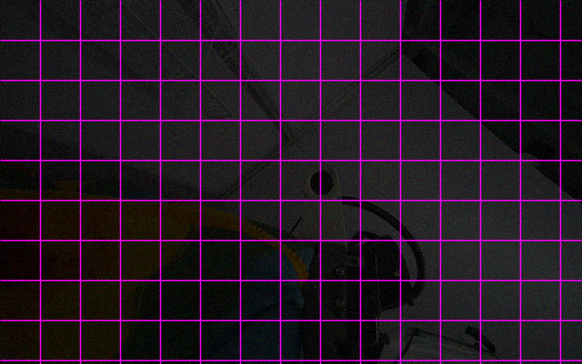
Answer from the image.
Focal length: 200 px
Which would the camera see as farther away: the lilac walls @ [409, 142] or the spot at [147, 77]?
The lilac walls @ [409, 142].
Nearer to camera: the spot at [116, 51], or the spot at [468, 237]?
The spot at [116, 51].
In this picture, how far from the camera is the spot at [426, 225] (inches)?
26.5 inches.
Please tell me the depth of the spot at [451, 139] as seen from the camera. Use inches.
28.2 inches.
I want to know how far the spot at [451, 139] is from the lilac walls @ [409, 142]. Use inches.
5.2 inches.
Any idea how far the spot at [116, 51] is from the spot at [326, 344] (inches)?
21.5 inches.
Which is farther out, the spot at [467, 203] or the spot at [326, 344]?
The spot at [467, 203].
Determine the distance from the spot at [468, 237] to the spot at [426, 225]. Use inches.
4.5 inches.
